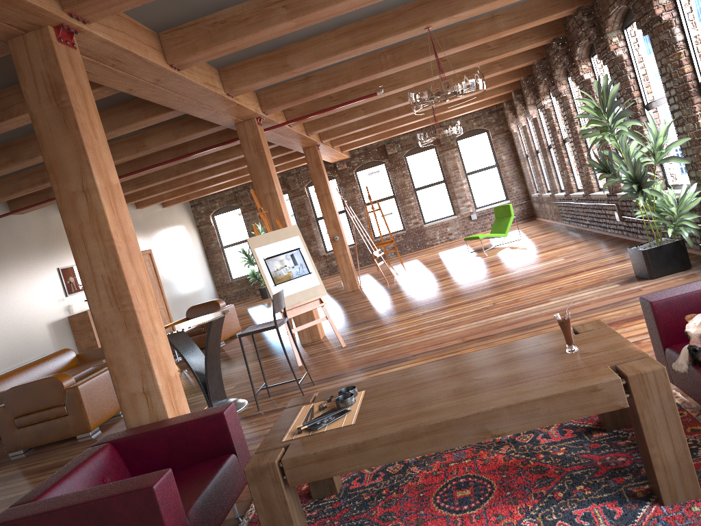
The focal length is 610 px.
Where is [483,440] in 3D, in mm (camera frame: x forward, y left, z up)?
(2425, -533, -820)

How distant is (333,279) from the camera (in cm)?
1642

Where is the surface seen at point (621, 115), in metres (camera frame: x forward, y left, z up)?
(5.83, -2.61, 1.15)

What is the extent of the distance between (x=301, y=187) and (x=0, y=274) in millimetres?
9056

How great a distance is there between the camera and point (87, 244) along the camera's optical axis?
3.72m

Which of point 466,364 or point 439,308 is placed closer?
point 466,364

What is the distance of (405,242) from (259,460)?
1464cm

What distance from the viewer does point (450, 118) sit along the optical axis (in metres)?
15.0

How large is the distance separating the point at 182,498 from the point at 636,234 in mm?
7402

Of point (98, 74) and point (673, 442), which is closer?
point (673, 442)

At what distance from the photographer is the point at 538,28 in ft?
29.1

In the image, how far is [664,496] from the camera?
2.35m

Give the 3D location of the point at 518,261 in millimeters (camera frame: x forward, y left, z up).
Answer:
(9854, -2731, -428)

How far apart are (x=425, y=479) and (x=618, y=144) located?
14.1 feet

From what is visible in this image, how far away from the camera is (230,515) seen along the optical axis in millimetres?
3490

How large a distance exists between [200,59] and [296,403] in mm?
3259

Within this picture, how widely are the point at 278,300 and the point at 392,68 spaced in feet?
12.1

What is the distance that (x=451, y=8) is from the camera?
20.3ft

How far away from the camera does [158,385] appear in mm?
3718

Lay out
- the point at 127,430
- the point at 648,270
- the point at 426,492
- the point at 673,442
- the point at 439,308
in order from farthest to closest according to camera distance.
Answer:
the point at 439,308, the point at 648,270, the point at 127,430, the point at 426,492, the point at 673,442

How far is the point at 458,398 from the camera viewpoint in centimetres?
265

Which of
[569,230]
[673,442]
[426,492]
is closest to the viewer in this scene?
[673,442]

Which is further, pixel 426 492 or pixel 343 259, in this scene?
pixel 343 259
